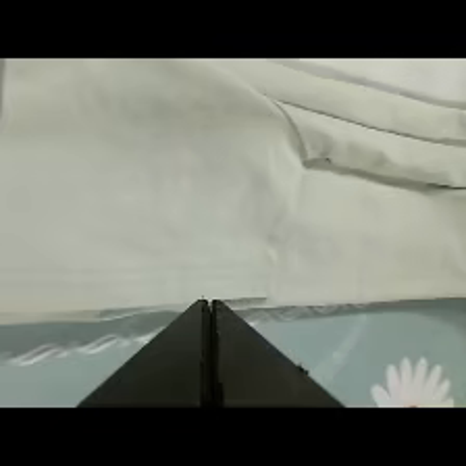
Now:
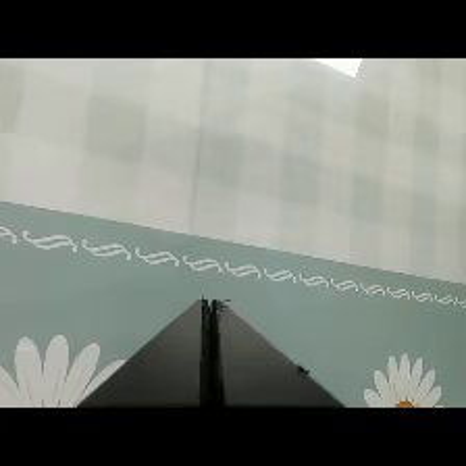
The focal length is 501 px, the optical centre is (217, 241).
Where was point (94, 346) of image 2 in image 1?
out of view
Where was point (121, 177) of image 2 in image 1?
[36, 269]
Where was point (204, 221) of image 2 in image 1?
[149, 289]
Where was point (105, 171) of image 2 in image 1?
[13, 268]
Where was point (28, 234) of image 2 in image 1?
out of view
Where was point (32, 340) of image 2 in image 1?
out of view
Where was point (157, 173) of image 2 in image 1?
[80, 251]
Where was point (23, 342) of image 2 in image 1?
out of view
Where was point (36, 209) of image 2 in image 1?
out of view
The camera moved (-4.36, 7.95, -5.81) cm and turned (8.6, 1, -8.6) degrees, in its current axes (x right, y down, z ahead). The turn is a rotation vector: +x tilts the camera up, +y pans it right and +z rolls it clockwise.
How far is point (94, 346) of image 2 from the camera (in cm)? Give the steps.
In image 1: out of view, so can't triangulate
Estimated depth ~ 30.0 cm
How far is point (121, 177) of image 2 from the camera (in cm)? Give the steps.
In image 1: (36, 269)
Lens distortion: small
Corrected for the turn = (36, 269) rotated by (-8.6, -1, 8.6) degrees = (15, 317)
Parallax in y = 317 - 177 = 140 px
Pixels from centre = 317 - 241 = 76 px
Depth = (focal length * move down - pixels from centre * move ahead) / parallax = (501 * 7.95 - 76 * (-5.81)) / 140 = (3982.95 - (-441.56)) / 140 = 4424.51 / 140 = 31.6 cm
